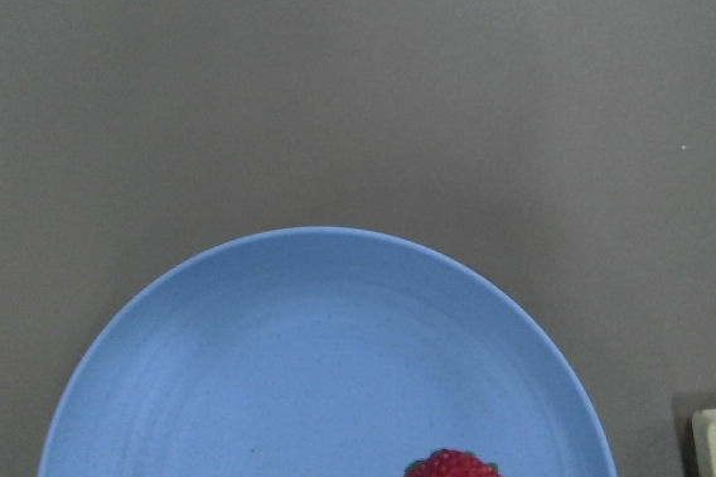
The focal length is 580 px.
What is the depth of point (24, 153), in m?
0.276
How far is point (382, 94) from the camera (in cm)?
26.2
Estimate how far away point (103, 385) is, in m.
0.238
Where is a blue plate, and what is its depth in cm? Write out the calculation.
Position in the image: (275, 377)
Endpoints: (76, 371), (571, 371)
Size in the image = 571 - 76 = 495 px
Physical size ≈ 19.4 cm
Depth = focal length × physical size / size in the image = 580 × 19.4 / 495 = 22.7 cm
